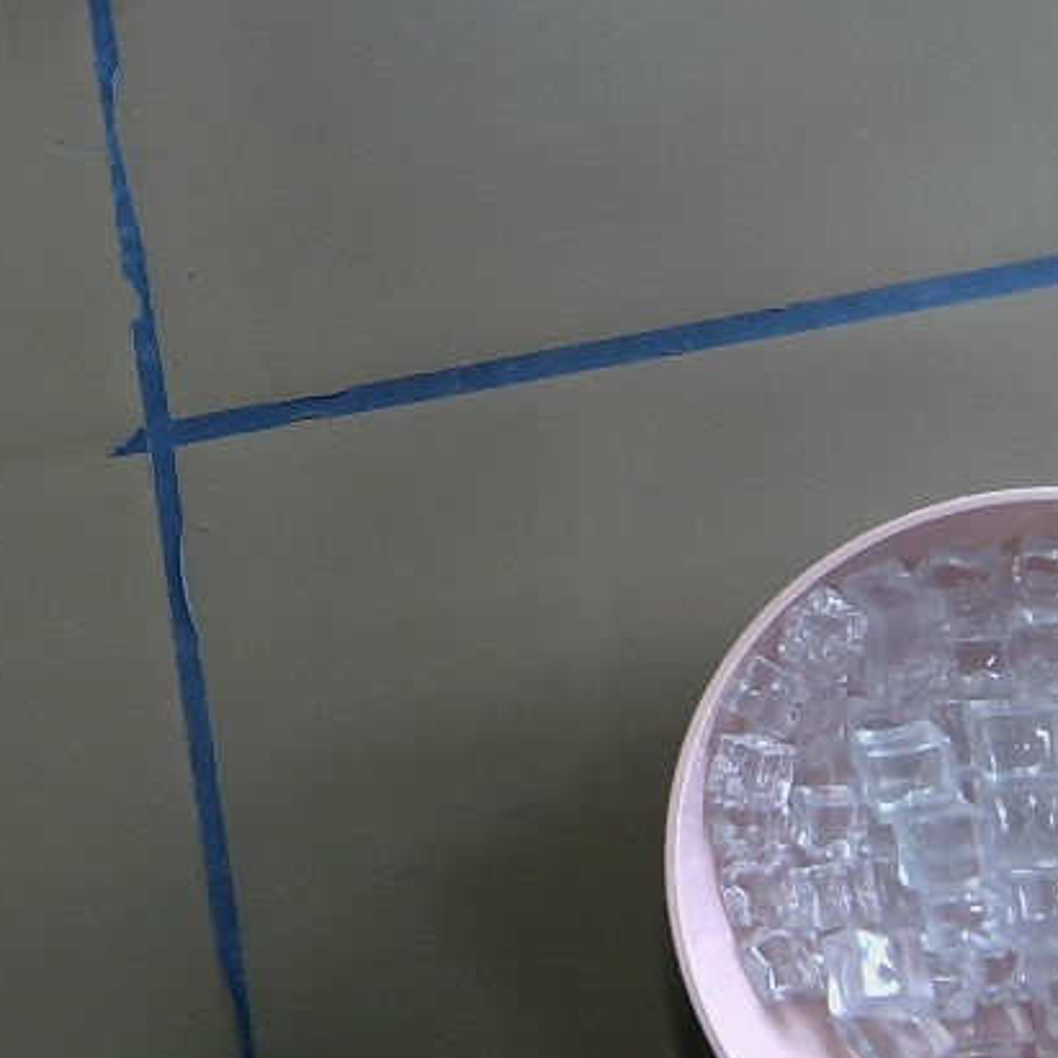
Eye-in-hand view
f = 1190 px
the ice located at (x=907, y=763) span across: 0.027 metres
